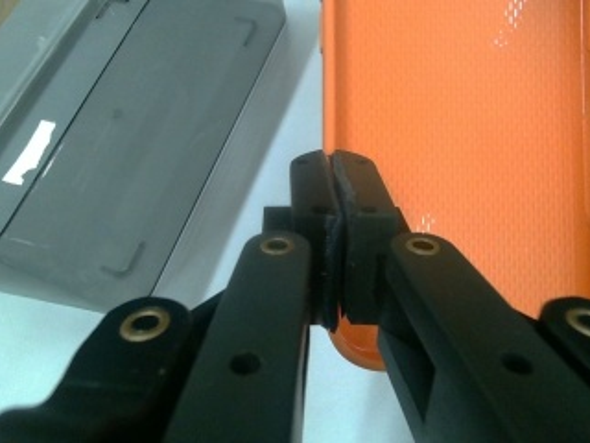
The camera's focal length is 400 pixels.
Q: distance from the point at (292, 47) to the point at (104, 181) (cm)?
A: Approx. 15.9 cm.
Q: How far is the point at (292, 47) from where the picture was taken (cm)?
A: Approx. 25.8 cm.
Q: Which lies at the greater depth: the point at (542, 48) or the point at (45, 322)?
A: The point at (45, 322).
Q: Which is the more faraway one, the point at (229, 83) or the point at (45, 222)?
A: The point at (229, 83).
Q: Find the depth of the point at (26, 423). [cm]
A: Approx. 4.2 cm.
